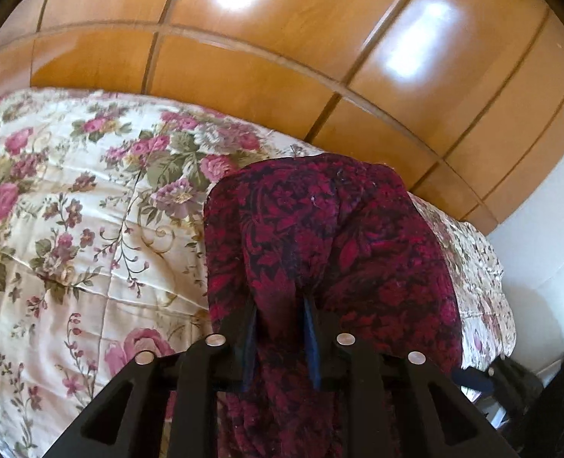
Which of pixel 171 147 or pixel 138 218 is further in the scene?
pixel 171 147

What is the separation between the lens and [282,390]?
0.090m

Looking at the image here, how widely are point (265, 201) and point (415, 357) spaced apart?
4.30 inches

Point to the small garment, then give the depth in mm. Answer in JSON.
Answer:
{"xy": [331, 243], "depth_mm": 144}

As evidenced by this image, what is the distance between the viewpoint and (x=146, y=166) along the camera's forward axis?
0.793 ft

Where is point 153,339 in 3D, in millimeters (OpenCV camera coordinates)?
(-96, 82, 143)

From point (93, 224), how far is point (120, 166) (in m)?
0.089

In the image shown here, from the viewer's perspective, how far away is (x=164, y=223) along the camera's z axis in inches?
8.38

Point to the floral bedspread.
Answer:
[72,220]

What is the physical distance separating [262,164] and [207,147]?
18.7 cm

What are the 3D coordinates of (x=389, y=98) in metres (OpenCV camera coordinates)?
(0.241, -0.296, 0.432)

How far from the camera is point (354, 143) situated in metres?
0.527

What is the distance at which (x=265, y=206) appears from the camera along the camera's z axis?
0.133m

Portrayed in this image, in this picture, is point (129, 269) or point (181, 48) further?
point (181, 48)

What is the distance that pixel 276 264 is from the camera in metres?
0.116

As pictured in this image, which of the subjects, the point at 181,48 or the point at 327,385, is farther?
the point at 181,48

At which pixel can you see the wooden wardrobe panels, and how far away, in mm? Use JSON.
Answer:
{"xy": [281, 61], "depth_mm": 370}

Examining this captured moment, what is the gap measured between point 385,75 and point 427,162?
303 mm

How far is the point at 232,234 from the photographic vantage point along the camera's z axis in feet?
0.489

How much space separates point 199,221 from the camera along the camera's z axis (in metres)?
0.234
